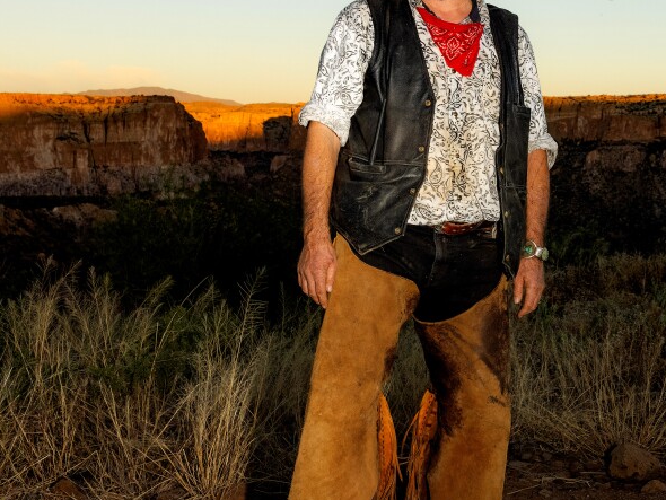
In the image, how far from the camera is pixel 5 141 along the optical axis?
3144 inches

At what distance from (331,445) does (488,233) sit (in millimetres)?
803

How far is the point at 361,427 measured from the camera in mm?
2915

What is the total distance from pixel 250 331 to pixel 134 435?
4.59 ft

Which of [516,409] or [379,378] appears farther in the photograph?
[516,409]

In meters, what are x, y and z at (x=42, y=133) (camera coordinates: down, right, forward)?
(-9.74, -24.03, 81.34)

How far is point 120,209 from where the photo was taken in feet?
29.7

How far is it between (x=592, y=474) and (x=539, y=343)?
2357mm

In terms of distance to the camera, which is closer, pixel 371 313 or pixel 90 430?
pixel 371 313

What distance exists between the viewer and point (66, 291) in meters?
6.53

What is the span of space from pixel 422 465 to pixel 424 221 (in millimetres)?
940

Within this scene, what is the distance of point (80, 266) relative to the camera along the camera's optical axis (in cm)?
1059

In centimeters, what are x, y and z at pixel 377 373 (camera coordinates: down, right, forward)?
(37, 14, 290)

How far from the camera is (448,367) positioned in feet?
10.0

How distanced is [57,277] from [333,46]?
8356mm

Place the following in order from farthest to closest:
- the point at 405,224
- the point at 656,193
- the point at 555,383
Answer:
the point at 656,193 > the point at 555,383 > the point at 405,224

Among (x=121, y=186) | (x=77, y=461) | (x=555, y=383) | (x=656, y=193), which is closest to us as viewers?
(x=77, y=461)

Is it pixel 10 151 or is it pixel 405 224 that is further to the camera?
pixel 10 151

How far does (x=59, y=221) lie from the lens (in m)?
28.0

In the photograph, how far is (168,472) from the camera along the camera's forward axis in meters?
3.83

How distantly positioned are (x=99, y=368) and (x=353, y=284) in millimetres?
1920

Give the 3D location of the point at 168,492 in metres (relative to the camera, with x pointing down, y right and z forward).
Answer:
(0.94, -0.63, 3.80)

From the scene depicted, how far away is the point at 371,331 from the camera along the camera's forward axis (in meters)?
2.84
